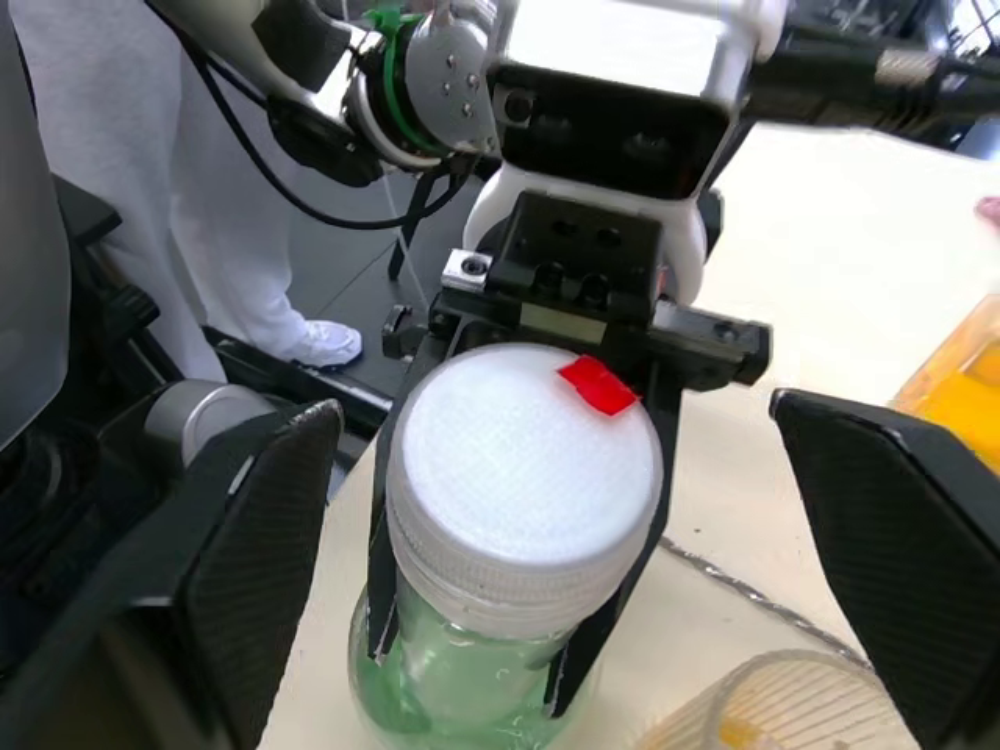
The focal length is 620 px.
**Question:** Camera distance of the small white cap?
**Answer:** 8.7 cm.

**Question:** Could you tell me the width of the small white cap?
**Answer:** 3.9 cm.

